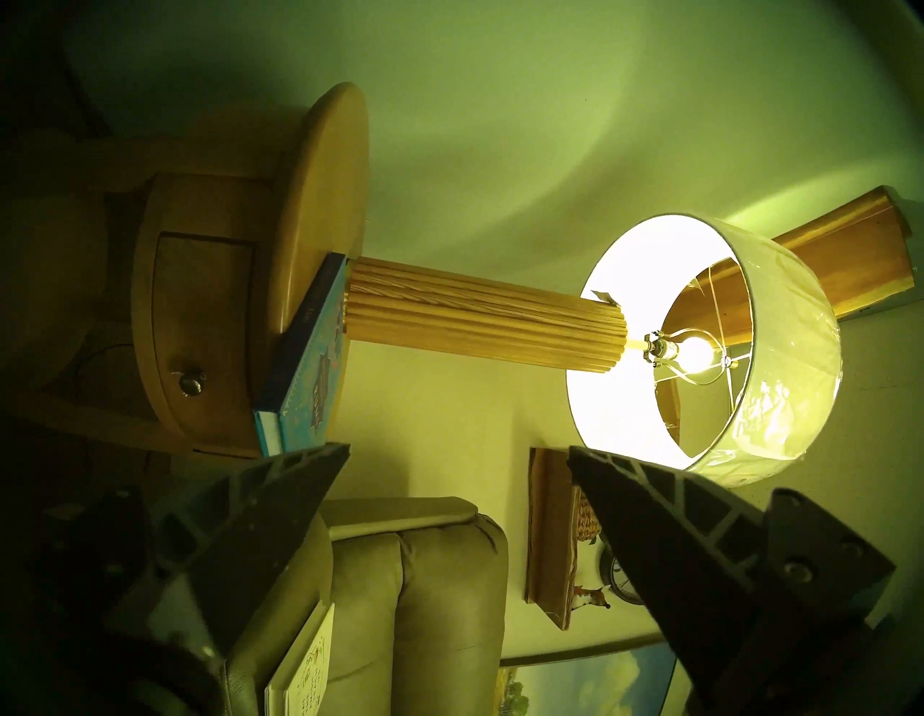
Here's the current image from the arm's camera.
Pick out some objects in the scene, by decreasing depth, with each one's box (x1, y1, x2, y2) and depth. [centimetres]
round black clock: [599, 546, 643, 606], 133.9 cm
wooden wall shelf: [525, 448, 580, 630], 126.5 cm
brown woven basket: [576, 490, 601, 541], 121.4 cm
animal figurine: [571, 585, 610, 611], 119.4 cm
green leather armchair: [221, 498, 507, 716], 72.3 cm
table lamp: [344, 215, 841, 486], 52.7 cm
blue book: [253, 253, 346, 456], 20.9 cm

